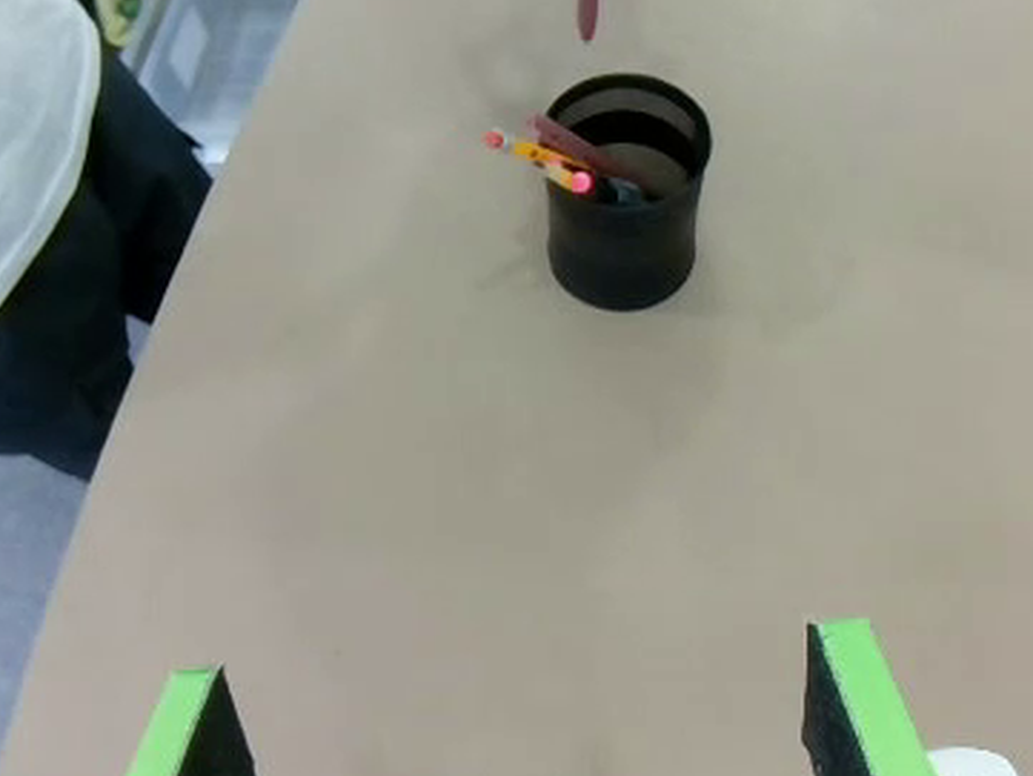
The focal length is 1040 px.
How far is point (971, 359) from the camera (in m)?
0.528
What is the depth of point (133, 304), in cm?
98.3
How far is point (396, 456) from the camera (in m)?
0.533
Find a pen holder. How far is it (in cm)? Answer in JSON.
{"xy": [622, 259], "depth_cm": 51.1}
